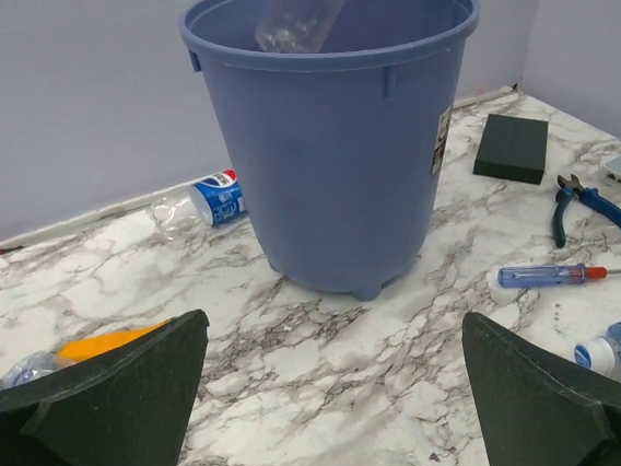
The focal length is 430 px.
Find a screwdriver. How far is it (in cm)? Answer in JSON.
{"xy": [516, 276], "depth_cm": 48.5}
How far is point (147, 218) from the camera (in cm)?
60.8
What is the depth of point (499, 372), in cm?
11.3
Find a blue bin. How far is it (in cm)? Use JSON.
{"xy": [336, 131], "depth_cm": 31.0}
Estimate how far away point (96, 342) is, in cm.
43.1
